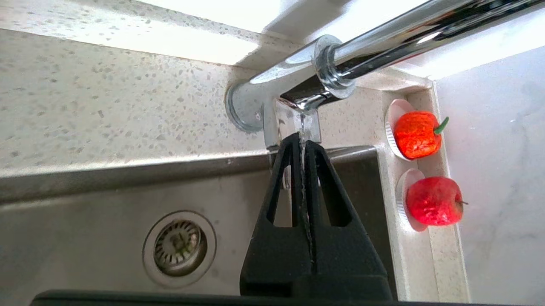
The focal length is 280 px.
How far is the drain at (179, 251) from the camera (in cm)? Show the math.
Actual span ≈ 11.6 cm
Endpoints: (179, 211), (179, 286)
Apparent span = 286 - 211 = 75 px
Distance = focal length × actual span / apparent span = 280 × 11.6 / 75 = 43.3 cm
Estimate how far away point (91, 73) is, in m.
0.181
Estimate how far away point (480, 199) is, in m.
0.438
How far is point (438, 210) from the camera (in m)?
0.403
